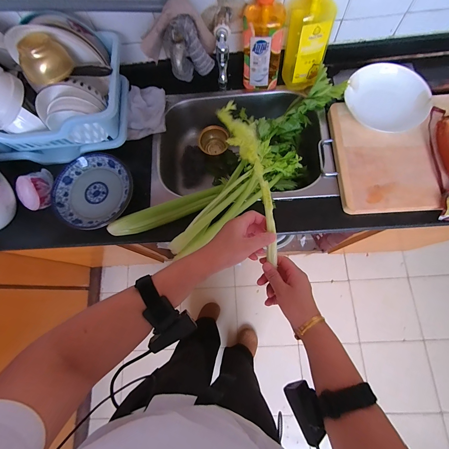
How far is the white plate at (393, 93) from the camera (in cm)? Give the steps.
Opposite edges: (344, 97), (431, 97)
True size ≈ 21.8 cm
Size in the image = 431 − 344 = 87 px
Focal length ≈ 250 px
Depth = focal length × true size ÷ size in the image = 250 × 21.8 ÷ 87 = 62.6 cm
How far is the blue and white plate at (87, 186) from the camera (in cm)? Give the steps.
Opposite edges: (51, 191), (132, 191)
True size ≈ 20.5 cm
Size in the image = 132 − 51 = 81 px
Depth = focal length × true size ÷ size in the image = 250 × 20.5 ÷ 81 = 63.3 cm
